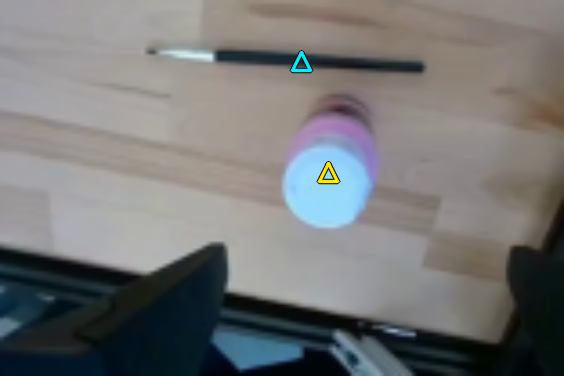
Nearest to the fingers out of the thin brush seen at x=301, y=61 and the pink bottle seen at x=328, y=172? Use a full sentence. If you compare the thin brush seen at x=301, y=61 and the pink bottle seen at x=328, y=172, the one nearest the gripper jaws is the pink bottle.
